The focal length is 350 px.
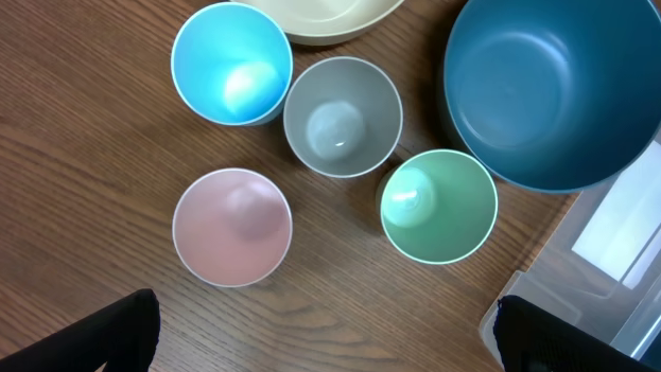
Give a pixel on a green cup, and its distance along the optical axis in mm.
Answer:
[437, 207], 303 mm

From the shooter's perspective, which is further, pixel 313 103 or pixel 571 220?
pixel 571 220

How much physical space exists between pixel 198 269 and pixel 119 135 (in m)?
0.158

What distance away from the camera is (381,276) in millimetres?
311

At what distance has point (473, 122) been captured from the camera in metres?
0.307

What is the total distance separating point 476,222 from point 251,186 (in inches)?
7.12

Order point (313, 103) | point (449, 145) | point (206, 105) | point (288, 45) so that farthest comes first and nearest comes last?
point (449, 145) > point (313, 103) > point (206, 105) > point (288, 45)

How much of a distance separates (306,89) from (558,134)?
0.231 meters

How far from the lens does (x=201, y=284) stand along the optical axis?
306 millimetres

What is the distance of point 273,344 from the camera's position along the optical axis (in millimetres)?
311

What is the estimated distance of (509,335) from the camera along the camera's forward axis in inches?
3.48

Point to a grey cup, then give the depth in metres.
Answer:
(342, 116), 0.301 metres

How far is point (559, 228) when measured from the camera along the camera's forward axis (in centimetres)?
31.2

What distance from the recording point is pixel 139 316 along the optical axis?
8.5 cm

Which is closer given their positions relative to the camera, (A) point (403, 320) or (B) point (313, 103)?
(B) point (313, 103)

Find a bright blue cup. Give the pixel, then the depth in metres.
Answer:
(231, 62), 0.283 metres

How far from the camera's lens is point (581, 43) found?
29.0 cm

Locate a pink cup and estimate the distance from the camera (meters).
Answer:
(231, 227), 0.293 meters

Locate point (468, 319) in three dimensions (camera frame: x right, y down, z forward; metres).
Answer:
(0.127, 0.123, 0.315)

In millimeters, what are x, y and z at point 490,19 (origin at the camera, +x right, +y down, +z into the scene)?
(134, -139, 285)

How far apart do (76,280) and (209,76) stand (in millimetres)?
215
